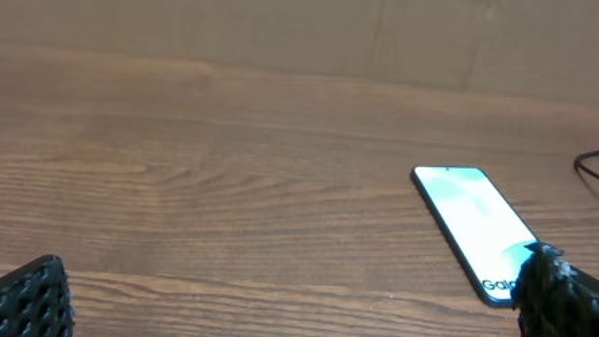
How far is the phone displaced sideways from the gripper fingers (m)?
Answer:
Right 0.170 meters.
Given the gripper's current pointing direction, how far ahead of the fingertips is the phone (m)?
Answer:
0.210 meters.
